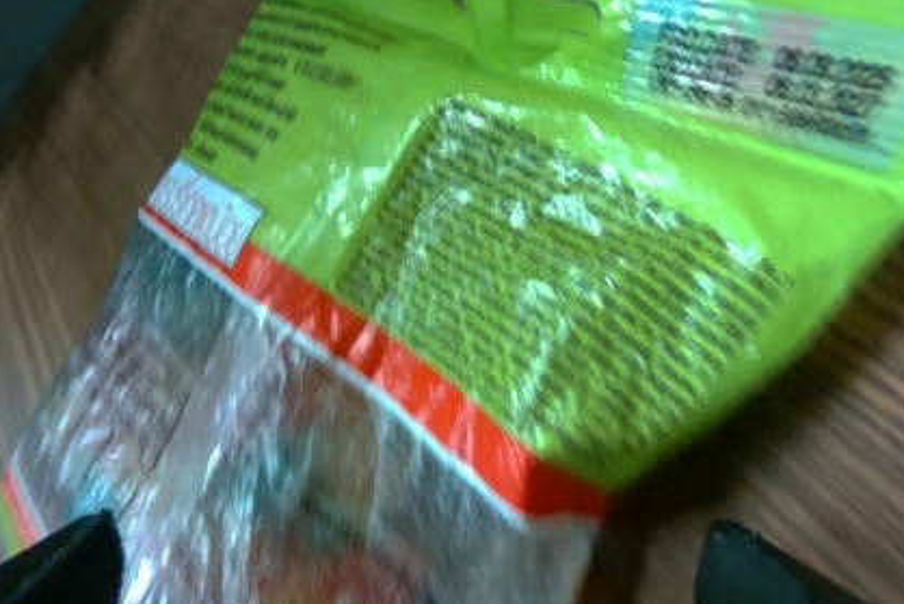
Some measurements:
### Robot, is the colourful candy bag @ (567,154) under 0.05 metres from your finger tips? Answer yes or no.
no

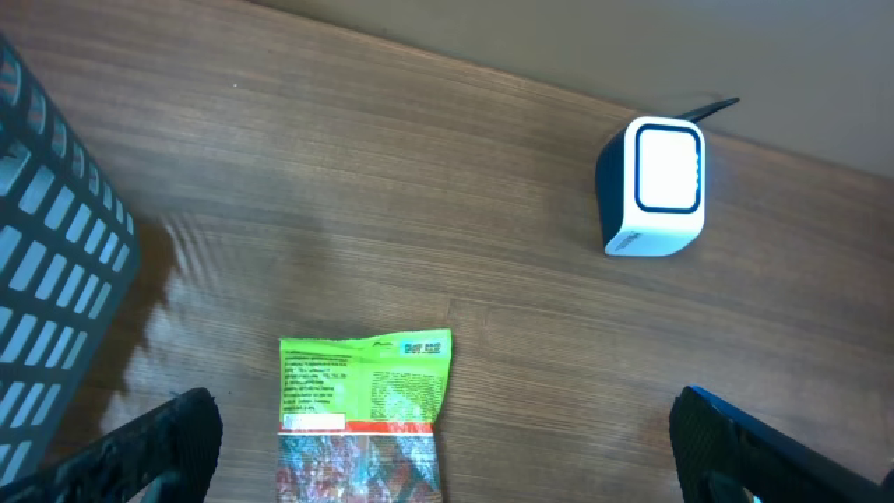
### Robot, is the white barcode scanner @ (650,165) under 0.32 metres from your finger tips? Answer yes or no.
no

